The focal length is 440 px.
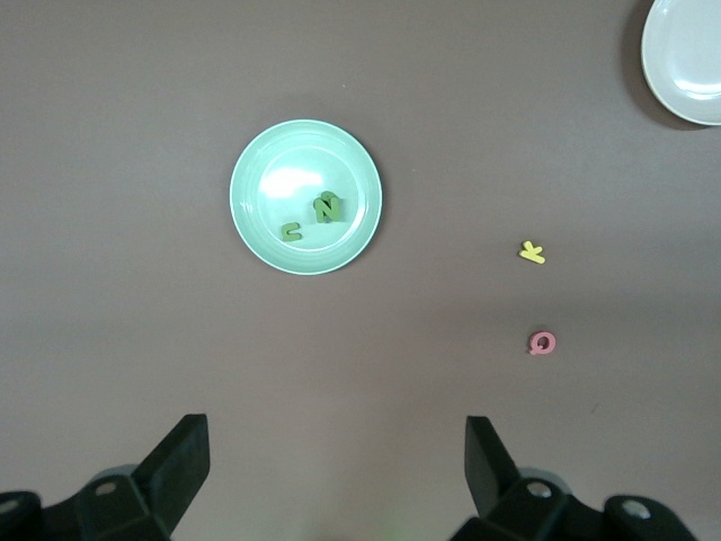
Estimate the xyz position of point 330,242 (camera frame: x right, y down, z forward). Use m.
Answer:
(-0.046, -0.044, 0.595)

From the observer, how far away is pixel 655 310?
1.962ft

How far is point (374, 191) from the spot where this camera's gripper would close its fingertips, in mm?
440

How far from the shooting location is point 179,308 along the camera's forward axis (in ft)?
2.049

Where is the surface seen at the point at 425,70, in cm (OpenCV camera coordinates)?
(7.8, -26.2, 55.5)

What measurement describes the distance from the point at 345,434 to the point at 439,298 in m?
0.248

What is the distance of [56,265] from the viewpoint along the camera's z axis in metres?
0.620

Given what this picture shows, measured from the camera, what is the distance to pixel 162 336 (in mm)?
633

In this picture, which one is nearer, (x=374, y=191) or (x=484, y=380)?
(x=374, y=191)

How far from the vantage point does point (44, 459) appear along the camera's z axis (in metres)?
0.676

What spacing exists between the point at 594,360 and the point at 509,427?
15.4 cm

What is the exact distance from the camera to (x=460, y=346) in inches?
24.33

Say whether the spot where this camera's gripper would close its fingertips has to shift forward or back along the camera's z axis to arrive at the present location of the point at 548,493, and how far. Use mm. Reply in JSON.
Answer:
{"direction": "back", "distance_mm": 62}

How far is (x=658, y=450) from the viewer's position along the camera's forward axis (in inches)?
24.94

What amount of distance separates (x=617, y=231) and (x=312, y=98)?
44.2 cm

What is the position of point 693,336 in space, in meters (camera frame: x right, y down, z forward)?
(0.459, 0.085, 0.603)

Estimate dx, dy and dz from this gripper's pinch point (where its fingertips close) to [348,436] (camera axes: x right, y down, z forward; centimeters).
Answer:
(-1.3, 17.8, 48.5)

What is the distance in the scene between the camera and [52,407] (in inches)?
25.98

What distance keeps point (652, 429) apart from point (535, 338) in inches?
8.97

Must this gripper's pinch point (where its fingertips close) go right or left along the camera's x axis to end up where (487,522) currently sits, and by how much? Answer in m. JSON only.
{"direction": "right", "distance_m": 0.035}

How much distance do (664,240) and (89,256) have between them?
79.4cm

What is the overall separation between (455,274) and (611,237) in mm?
213

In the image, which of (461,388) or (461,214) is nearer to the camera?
(461,214)

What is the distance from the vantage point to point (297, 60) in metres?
0.559
